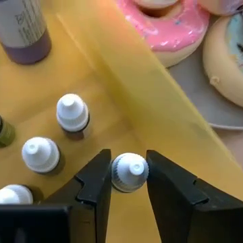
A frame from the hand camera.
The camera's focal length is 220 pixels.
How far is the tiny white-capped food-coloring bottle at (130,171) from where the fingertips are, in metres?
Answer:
0.020 m
